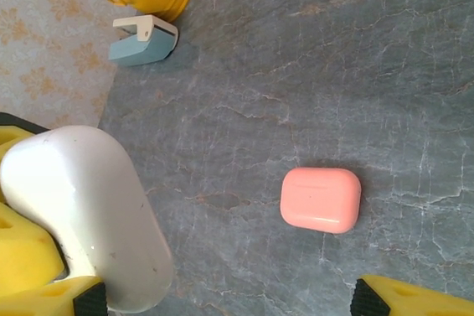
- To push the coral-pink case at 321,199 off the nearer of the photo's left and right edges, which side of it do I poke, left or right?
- Left.
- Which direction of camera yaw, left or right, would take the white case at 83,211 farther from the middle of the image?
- Right.
